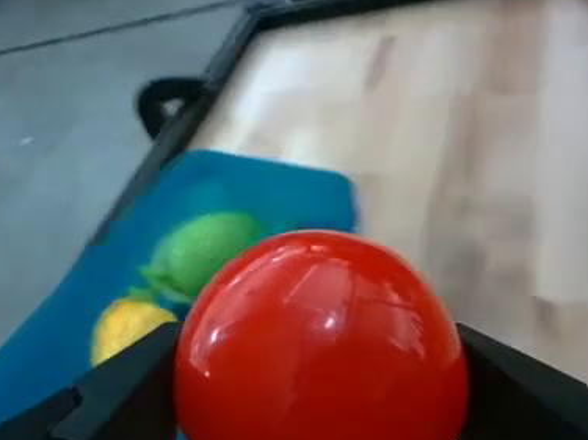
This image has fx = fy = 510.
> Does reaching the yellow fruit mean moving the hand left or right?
Left
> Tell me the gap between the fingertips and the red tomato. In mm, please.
Roughly 34 millimetres
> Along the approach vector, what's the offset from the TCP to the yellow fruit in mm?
Roughly 146 millimetres
